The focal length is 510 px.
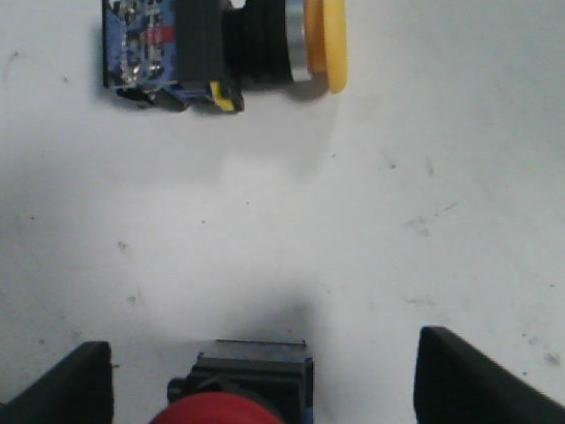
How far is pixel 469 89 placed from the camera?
172 mm

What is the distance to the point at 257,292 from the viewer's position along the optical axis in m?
0.178

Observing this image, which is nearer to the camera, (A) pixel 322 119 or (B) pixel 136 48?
(B) pixel 136 48

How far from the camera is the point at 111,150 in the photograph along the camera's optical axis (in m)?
0.185

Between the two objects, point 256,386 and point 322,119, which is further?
point 322,119

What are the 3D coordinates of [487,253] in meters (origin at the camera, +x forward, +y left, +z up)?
(0.170, -0.068, -0.014)

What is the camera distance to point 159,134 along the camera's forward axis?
183mm

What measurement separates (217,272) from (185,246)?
15 mm

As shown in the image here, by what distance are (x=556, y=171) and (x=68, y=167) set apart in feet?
0.556

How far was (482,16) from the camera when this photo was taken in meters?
0.171

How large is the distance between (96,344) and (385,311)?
0.341 ft

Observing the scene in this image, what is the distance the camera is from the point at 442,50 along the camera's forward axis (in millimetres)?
173

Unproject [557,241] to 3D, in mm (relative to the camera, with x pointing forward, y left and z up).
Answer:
(168, -90, -10)

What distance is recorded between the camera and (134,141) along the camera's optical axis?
0.184 m

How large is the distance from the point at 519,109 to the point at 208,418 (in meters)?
0.138

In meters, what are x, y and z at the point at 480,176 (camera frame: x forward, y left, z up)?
(0.171, -0.066, 0.012)

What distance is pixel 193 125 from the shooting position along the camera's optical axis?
182mm

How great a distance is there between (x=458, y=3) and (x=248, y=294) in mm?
123

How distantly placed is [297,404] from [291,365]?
0.66 inches

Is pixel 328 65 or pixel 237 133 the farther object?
pixel 237 133

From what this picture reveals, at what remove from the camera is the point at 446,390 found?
9.4 cm
